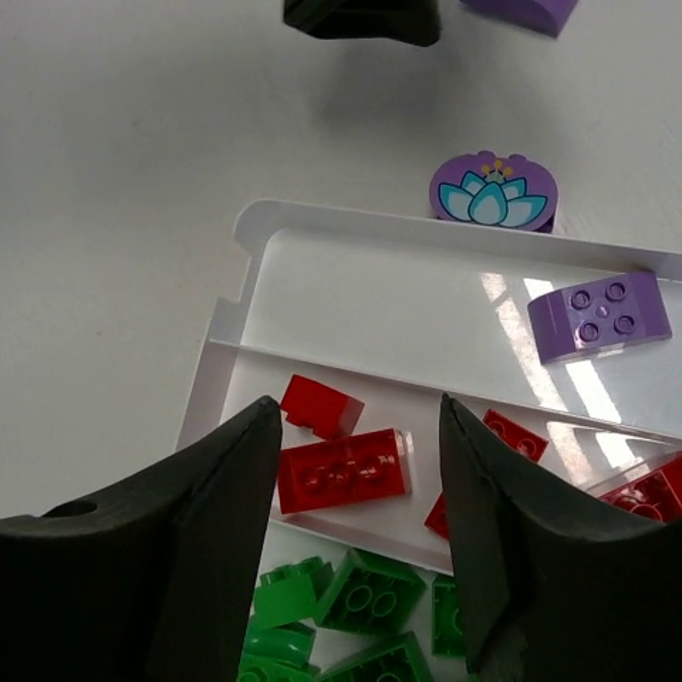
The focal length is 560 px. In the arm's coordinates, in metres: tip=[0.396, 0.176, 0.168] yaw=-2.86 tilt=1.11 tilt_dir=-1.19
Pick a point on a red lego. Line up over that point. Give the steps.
Red lego: pixel (351, 469)
Where the gripper would land: (428, 440)
Error right in the picture ≈ -0.035 m
Error up in the picture ≈ -0.015 m
Picture right, in the arm's axes = (cos(yaw), sin(yaw)) = (cos(-2.86), sin(-2.86)) = (-0.961, -0.278)
Picture up, in the arm's axes = (-sin(yaw), cos(yaw)) = (0.278, -0.961)
Move = error right * picture right + error up * picture up = -0.035 * (-0.961, -0.278) + (-0.015) * (0.278, -0.961) = (0.029, 0.024) m
Target = tip + move = (0.396, 0.176) + (0.029, 0.024) = (0.425, 0.200) m
Length of the move = sqrt(0.029^2 + 0.024^2) = 0.038 m
Lined up to begin with (within 0.02 m)? 0.038 >= 0.02, so no
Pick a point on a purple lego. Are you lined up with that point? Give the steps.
Purple lego: pixel (611, 313)
Where the gripper would land: (428, 440)
Error right in the picture ≈ 0.090 m
Error up in the picture ≈ 0.057 m
Picture right, in the arm's axes = (cos(yaw), sin(yaw)) = (cos(-2.86), sin(-2.86)) = (-0.961, -0.278)
Picture up, in the arm's axes = (-sin(yaw), cos(yaw)) = (0.278, -0.961)
Move = error right * picture right + error up * picture up = 0.090 * (-0.961, -0.278) + 0.057 * (0.278, -0.961) = (-0.071, -0.080) m
Target = tip + move = (0.396, 0.176) + (-0.071, -0.080) = (0.325, 0.096) m
Length of the move = sqrt((-0.071)^2 + (-0.080)^2) = 0.107 m
Lined up (within 0.02 m)? 0.107 >= 0.02, so no
